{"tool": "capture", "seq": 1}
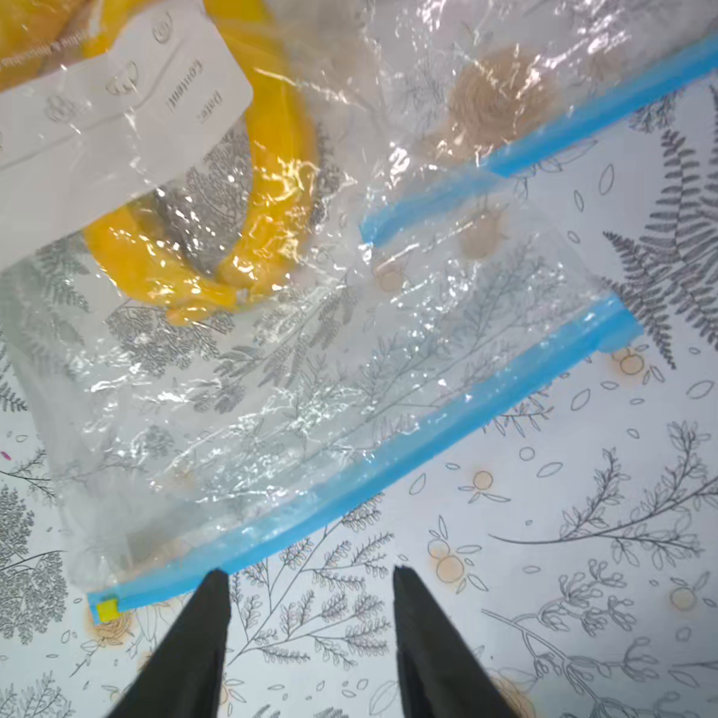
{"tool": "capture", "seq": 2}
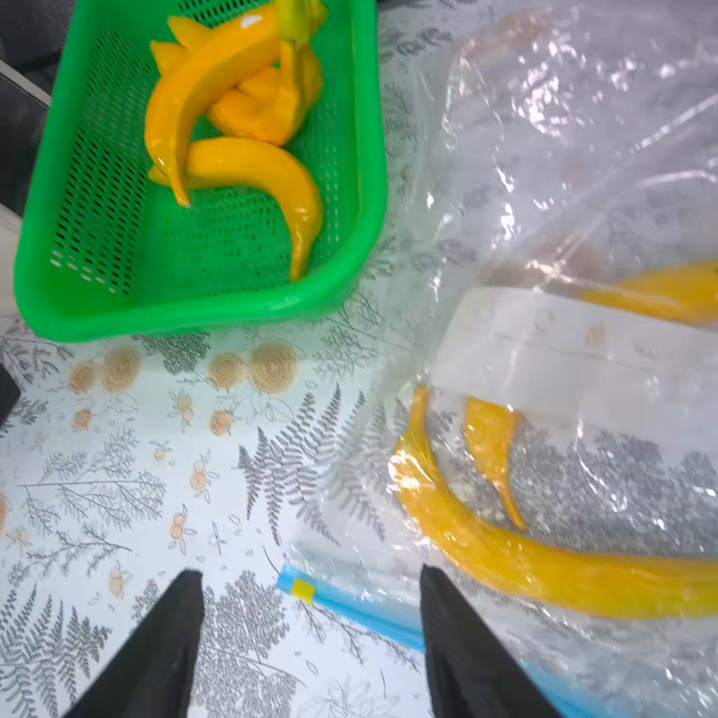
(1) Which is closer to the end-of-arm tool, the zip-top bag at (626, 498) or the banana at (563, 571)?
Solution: the banana
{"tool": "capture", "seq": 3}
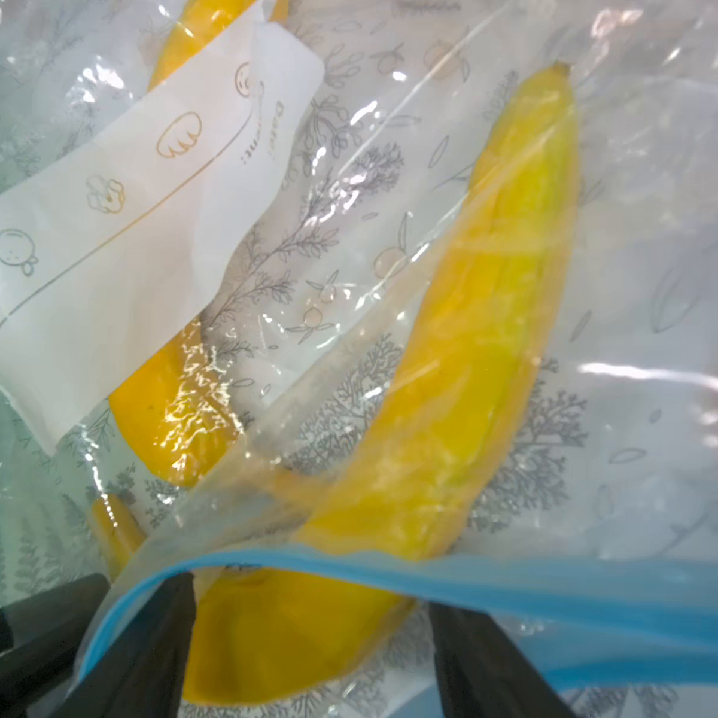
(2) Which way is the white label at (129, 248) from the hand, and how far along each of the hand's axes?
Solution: 5.4 centimetres to the left, then 6.2 centimetres up, then 6.2 centimetres forward
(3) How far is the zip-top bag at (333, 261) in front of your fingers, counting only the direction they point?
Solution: 7.4 centimetres
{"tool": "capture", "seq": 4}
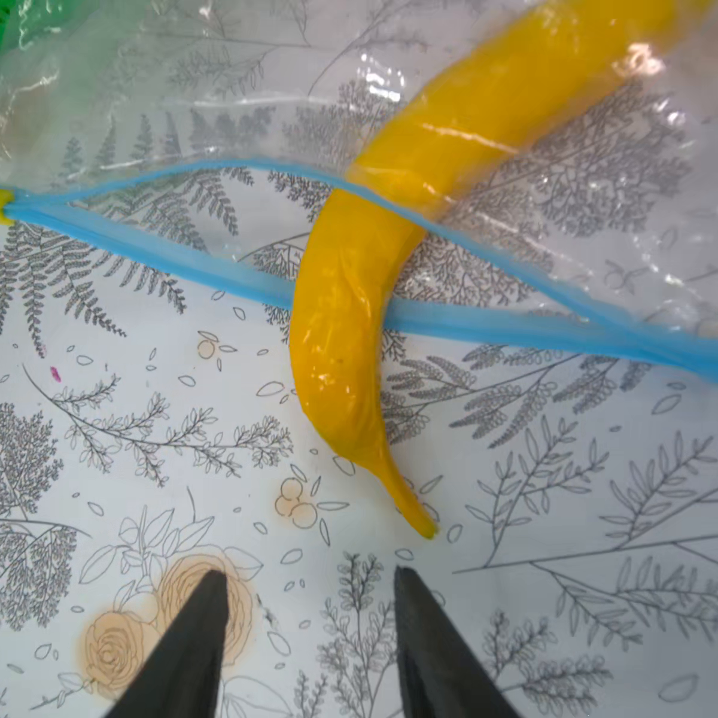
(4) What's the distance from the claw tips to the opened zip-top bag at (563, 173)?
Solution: 15.3 centimetres
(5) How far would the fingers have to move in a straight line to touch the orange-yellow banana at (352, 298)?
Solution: 8.4 centimetres
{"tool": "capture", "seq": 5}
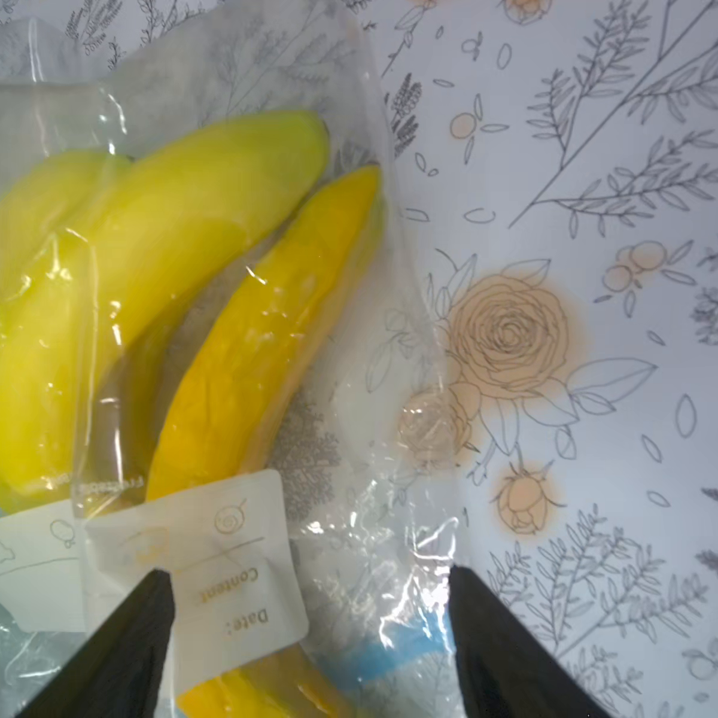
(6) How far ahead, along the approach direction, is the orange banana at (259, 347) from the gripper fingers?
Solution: 5.3 centimetres
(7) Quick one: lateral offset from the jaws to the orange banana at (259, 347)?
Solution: 1.5 centimetres to the left
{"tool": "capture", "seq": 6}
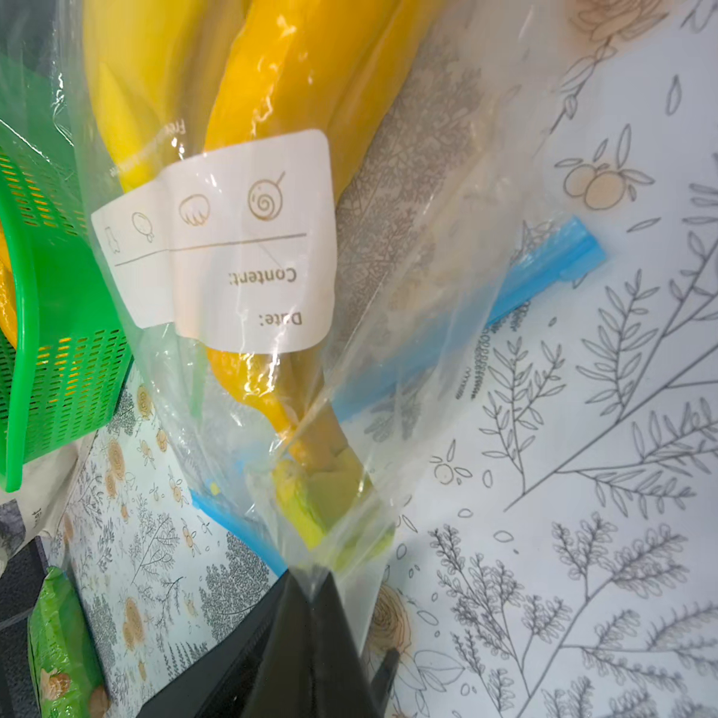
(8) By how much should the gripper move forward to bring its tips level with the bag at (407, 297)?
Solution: 9.5 centimetres
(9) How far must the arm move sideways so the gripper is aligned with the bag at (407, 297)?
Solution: 4.1 centimetres to the right
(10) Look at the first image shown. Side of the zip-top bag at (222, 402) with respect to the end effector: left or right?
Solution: left
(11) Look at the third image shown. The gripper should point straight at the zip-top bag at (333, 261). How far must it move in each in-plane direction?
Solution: 0.9 centimetres to the right, then 5.5 centimetres up
